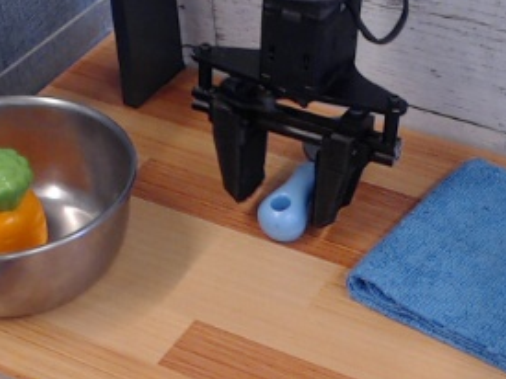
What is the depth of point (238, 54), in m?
0.51
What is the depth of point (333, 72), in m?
0.49
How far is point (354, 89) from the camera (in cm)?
49.0
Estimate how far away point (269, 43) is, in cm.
47.8
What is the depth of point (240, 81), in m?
0.51
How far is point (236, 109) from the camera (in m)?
0.50
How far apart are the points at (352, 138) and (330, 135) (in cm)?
1.2
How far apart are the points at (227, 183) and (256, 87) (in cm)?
4.7
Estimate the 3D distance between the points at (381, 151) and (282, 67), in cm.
5.7
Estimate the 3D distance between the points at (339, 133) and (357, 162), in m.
0.02
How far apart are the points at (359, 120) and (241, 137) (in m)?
0.06
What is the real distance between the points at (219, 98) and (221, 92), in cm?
0.4
